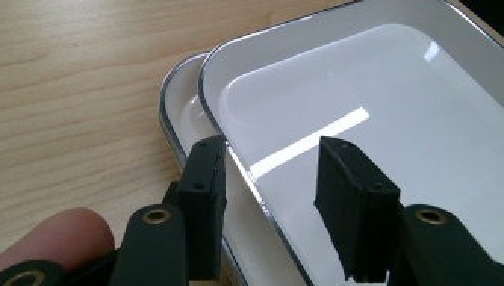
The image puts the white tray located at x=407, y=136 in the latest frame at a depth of 6.8 inches.
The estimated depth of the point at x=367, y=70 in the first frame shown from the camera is 7.4 inches.
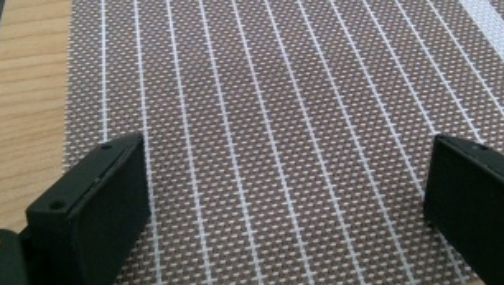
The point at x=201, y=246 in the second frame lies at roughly 3.8 inches from the camera.
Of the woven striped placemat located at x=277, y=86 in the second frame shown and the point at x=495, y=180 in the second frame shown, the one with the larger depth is the woven striped placemat located at x=277, y=86 in the second frame shown.
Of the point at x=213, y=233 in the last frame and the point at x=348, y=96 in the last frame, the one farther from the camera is the point at x=348, y=96 in the last frame.
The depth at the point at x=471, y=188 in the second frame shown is 2.9 inches.
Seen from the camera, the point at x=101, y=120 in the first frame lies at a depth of 5.7 inches.
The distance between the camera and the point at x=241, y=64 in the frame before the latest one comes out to 6.4 inches.
